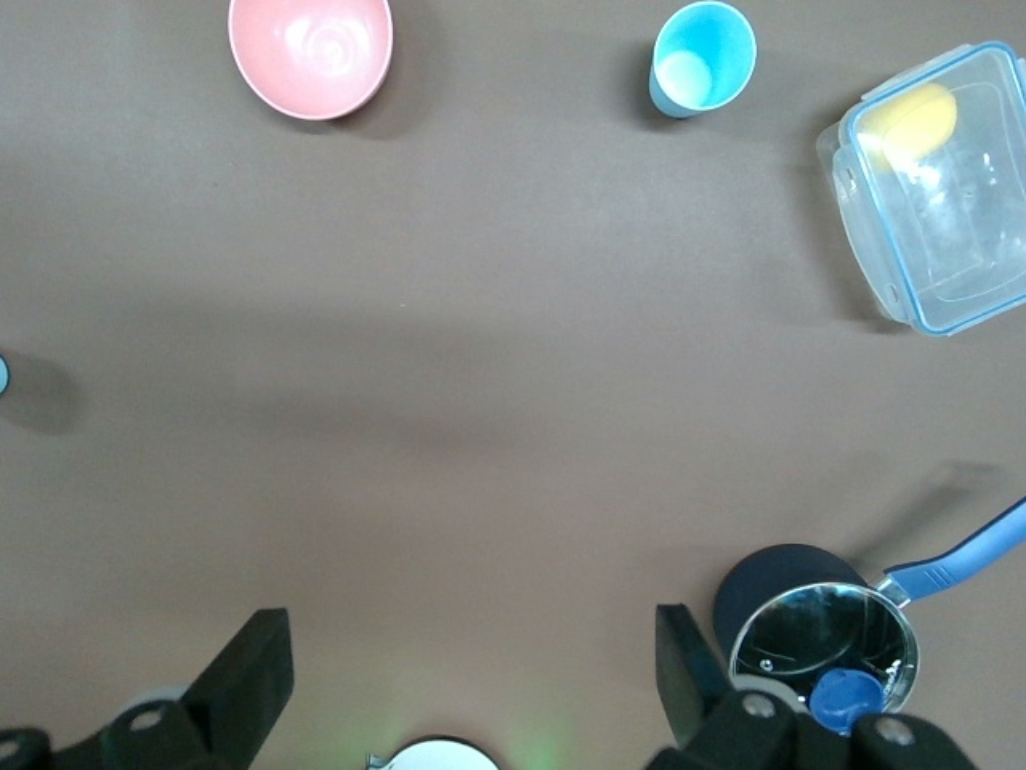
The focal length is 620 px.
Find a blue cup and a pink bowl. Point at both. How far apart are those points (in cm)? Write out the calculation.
Blue cup: pixel (702, 60), depth ≈ 52.3 cm
Pink bowl: pixel (315, 56), depth ≈ 54.1 cm
Offset in the image plane ≈ 33.6 cm
Depth offset = 54.1 - 52.3 = 1.8 cm
Straight-line distance = √(offset in the image plane² + depth offset²) = √(33.6² + 1.8²) = 33.6 cm
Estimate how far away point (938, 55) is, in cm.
52.0
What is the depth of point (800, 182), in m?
0.549
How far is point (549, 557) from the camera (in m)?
0.645
